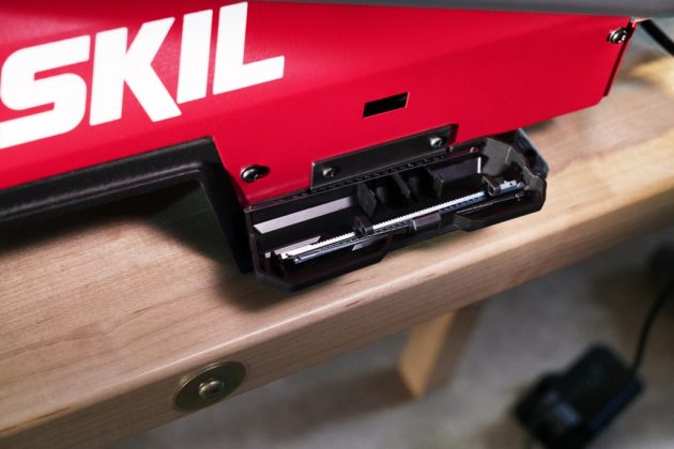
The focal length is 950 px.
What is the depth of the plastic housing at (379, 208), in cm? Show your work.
Edges: (249, 245), (537, 150)
Real size ~ 14.1 cm
Size in pixels = sqrt((537 - 249)**2 + (245 - 150)**2) = 303 px
Depth = focal length * real size / size in pixels = 950 * 14.1 / 303 = 44.2 cm
